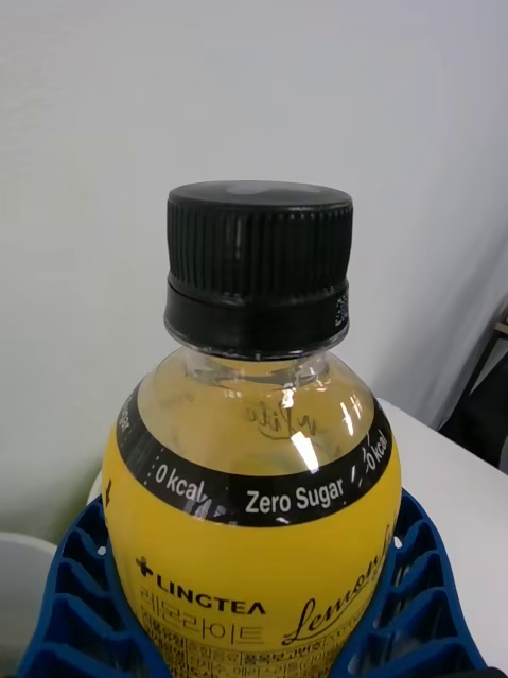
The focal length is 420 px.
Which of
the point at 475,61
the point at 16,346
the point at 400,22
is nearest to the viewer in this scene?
the point at 16,346

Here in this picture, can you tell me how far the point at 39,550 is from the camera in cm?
28.7

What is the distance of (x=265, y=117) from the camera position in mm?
339

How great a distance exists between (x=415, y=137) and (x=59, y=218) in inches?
17.23

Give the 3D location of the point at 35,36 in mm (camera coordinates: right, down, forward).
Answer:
(-112, -155, 212)

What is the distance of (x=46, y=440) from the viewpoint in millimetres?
329

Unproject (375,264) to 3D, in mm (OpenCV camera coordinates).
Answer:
(175, -107, 598)

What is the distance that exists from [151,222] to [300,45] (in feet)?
0.613

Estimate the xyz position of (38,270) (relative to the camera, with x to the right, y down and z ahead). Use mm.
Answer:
(-138, -44, 265)

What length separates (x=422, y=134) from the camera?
515 millimetres

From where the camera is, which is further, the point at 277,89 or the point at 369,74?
the point at 369,74

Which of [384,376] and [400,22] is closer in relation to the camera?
[400,22]

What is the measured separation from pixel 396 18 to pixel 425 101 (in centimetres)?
12.0

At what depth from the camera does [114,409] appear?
0.366 m

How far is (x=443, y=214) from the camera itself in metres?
0.682

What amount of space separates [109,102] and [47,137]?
1.74 inches

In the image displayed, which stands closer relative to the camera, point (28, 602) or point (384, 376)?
point (28, 602)

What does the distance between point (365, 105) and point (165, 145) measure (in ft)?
0.777

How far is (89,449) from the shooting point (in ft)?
1.201

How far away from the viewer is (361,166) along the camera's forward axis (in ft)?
1.512

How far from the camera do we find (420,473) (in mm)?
706

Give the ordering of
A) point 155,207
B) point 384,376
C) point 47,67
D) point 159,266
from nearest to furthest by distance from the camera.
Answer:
1. point 47,67
2. point 155,207
3. point 159,266
4. point 384,376

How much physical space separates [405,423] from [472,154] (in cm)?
48.6
